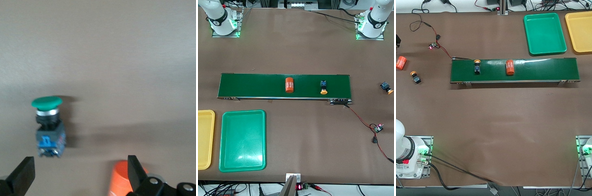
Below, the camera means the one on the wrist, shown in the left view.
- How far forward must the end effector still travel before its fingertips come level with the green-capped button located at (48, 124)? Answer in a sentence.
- Measured along the approach axis, the fingertips are short of the green-capped button located at (48, 124) by 1.6 inches.
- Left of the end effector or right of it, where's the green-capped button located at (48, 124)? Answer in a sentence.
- Horizontally, the green-capped button located at (48, 124) is offset from the gripper to the left.
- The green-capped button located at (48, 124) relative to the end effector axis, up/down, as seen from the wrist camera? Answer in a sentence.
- In tool coordinates, the vertical delta from the gripper's pointing axis to the green-capped button located at (48, 124) is 1.1 inches up.
